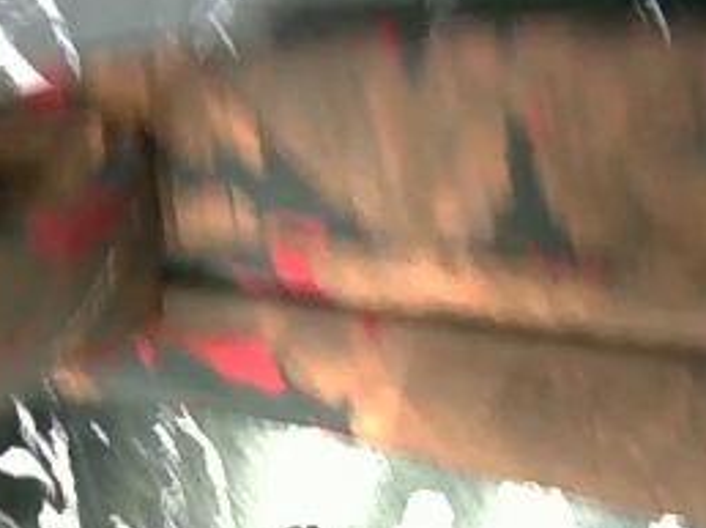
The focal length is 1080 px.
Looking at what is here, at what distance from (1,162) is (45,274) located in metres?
0.02

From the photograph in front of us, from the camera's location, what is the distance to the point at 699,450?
14.1 centimetres

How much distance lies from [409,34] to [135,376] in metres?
0.08

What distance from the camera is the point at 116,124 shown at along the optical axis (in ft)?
0.53

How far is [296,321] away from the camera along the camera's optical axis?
17.3cm

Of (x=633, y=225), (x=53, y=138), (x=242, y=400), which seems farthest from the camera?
(x=242, y=400)

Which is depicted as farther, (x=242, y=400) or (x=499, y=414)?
(x=242, y=400)

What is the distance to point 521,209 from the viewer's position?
140 millimetres

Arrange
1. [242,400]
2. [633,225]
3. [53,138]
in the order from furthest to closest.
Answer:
[242,400] → [53,138] → [633,225]

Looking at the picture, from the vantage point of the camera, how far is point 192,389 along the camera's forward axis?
0.641 feet

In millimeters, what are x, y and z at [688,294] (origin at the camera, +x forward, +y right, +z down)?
(132, 41, 4)

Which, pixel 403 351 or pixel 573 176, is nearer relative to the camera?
pixel 573 176

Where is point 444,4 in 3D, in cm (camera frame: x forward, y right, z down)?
(15.4, 1.2, -3.5)

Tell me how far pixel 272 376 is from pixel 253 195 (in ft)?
0.11

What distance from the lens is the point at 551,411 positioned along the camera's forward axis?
0.500 feet

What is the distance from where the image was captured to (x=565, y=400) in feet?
0.49

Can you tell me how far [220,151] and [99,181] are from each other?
1.8 cm

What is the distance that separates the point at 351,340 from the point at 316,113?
0.121 ft

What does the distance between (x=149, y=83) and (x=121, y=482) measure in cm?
11.4

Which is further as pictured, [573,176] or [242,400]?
[242,400]

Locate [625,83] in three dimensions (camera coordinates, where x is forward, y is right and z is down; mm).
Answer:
(129, 32, -20)

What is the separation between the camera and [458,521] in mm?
185

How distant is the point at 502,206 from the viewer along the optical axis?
14.1 centimetres
